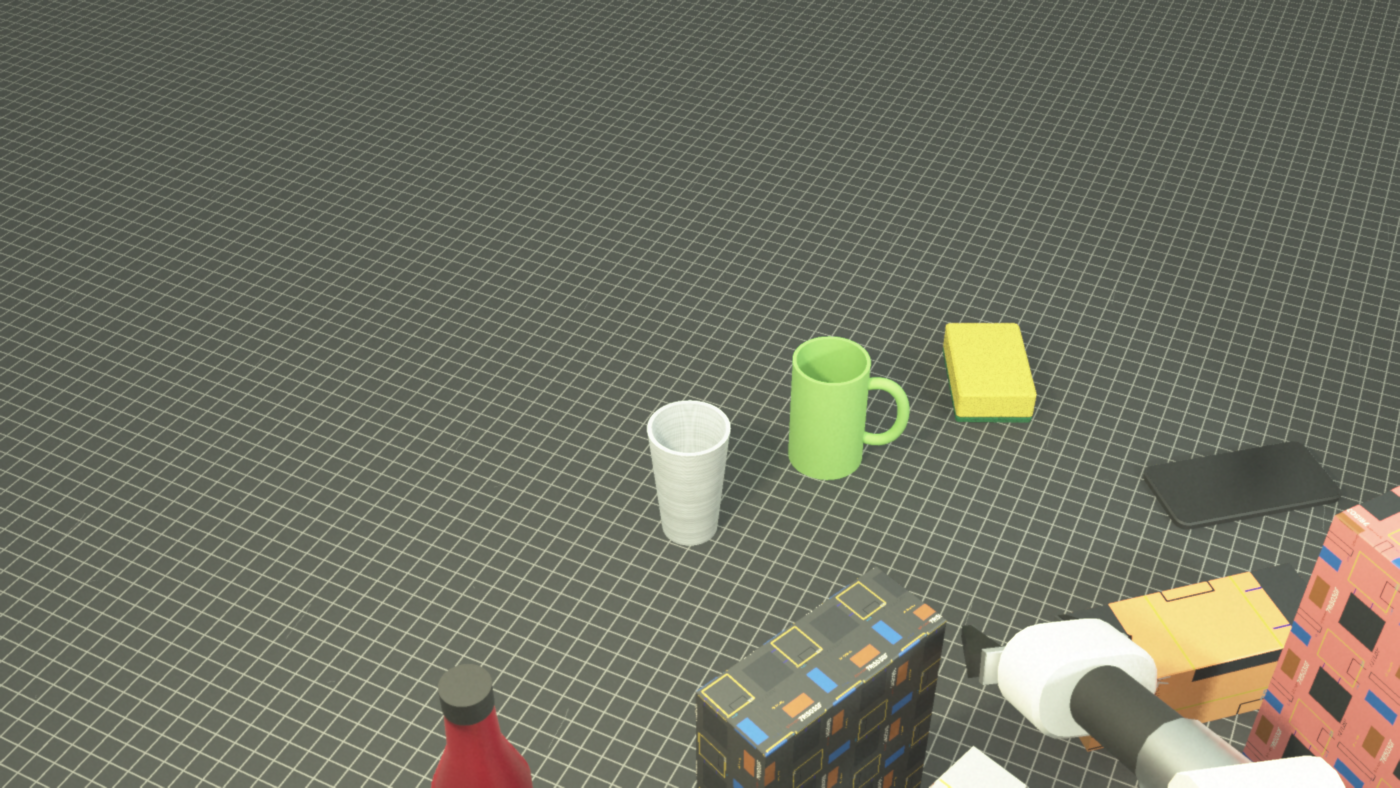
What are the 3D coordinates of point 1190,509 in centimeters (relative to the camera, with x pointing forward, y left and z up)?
(123.9, -41.4, -9.7)

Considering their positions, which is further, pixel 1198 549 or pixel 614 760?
pixel 1198 549

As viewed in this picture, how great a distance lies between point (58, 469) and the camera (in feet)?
4.24

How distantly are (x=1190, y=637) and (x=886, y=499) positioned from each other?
29.6 centimetres

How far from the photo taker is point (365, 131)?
1737 millimetres

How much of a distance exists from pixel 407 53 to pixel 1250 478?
1.17 metres

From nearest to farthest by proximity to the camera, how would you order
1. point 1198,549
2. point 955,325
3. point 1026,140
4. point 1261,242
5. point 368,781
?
point 368,781
point 1198,549
point 955,325
point 1261,242
point 1026,140

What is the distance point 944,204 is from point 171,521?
86.5 cm

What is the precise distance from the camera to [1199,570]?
1197mm

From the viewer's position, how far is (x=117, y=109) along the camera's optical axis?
5.836ft

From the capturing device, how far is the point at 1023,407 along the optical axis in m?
1.32

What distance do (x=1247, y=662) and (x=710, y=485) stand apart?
41.9 centimetres

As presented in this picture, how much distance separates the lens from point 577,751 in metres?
1.06

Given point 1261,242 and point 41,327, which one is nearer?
point 41,327

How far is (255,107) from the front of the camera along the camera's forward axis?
5.844ft

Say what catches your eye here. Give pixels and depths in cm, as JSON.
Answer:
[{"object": "mug", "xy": [835, 408], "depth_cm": 122.7}, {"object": "cup", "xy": [689, 473], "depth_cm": 115.6}]

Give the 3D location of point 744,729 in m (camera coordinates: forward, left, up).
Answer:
(0.830, -0.025, -0.190)

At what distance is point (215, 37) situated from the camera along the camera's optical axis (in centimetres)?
192.2
